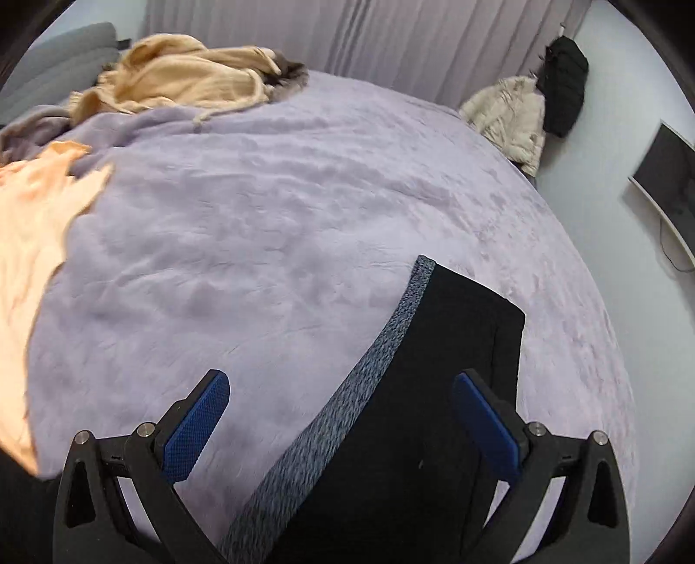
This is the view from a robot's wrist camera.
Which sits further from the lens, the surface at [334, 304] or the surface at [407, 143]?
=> surface at [407, 143]
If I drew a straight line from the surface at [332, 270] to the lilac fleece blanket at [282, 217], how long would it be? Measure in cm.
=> 8.3
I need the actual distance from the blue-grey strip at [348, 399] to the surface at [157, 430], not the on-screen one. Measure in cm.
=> 13.9
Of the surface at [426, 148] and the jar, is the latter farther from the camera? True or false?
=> Not in the image.
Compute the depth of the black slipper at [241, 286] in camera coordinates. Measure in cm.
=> Not found.
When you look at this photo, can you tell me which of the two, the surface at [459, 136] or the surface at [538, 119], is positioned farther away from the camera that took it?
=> surface at [538, 119]
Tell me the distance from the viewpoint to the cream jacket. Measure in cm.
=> 110.7
